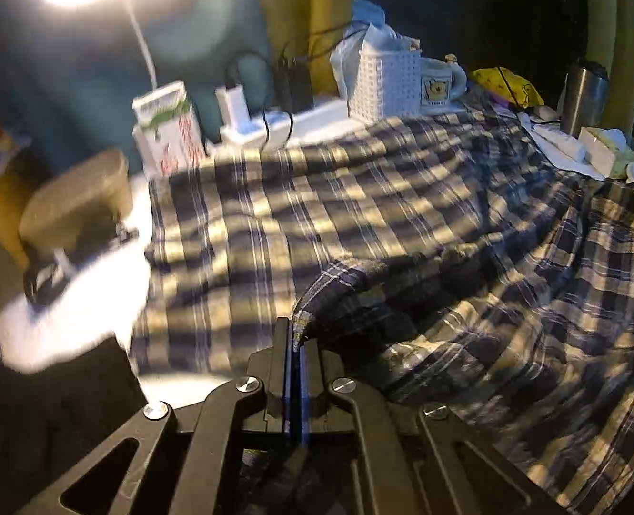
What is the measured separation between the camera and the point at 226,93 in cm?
34.3

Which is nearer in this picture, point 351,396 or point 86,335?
point 351,396

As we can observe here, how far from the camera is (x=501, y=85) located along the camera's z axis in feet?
1.294

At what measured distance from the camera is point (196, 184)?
0.260 meters

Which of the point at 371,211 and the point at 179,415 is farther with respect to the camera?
the point at 371,211

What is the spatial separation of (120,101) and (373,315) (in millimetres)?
404

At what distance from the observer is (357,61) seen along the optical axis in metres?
0.337

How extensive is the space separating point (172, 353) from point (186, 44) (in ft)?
1.184

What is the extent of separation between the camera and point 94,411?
0.393ft

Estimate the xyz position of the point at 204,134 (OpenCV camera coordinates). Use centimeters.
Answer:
(-16.4, -18.3, 38.2)

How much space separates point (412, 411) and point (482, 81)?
23.44 inches

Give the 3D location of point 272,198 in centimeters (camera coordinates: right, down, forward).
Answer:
(-4.0, -5.3, 25.8)

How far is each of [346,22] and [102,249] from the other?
45.0 cm

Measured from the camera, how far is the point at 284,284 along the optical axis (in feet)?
0.630

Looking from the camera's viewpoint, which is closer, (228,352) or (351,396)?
(351,396)

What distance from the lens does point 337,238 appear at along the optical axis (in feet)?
0.705

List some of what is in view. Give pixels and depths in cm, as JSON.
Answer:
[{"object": "carton", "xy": [164, 128], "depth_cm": 29.9}]

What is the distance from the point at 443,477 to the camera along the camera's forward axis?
0.043m
